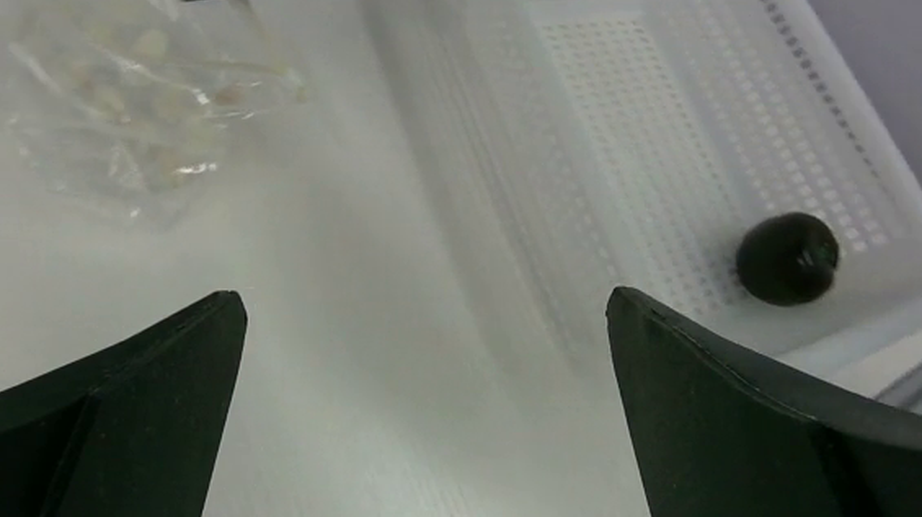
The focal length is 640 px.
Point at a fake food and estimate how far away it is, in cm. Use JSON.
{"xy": [787, 260], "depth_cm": 42.6}
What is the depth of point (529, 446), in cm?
37.3
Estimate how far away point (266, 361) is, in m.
0.342
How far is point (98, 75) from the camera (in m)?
0.374
